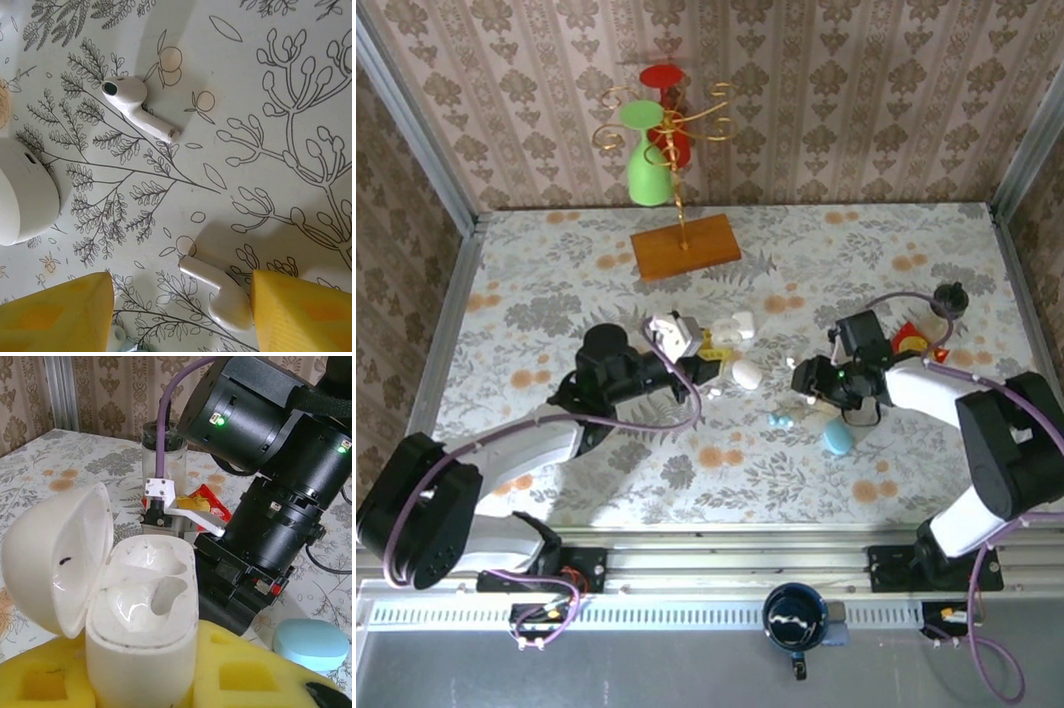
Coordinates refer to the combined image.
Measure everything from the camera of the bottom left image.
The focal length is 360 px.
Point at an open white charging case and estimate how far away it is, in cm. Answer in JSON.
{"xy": [141, 651], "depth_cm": 5.6}
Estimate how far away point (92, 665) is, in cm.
6.1
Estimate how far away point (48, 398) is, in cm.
79.8
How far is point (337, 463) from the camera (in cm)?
23.5
